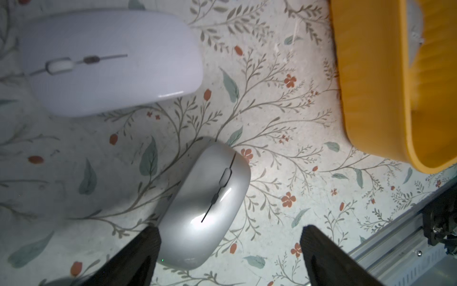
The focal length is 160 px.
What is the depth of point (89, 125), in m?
0.120
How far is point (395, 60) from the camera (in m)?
0.128
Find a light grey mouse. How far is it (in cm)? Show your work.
Pixel: (194, 223)
Edges: (176, 193), (229, 226)
Apparent size = sqrt((229 - 176)^2 + (226 - 193)^2) = 62 px
Actual size: about 5.4 cm
Depth = focal length * actual size / apparent size = 160 * 5.4 / 62 = 13.9 cm
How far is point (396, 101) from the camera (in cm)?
13.4
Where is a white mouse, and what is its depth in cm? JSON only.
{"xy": [102, 61], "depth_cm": 9.9}
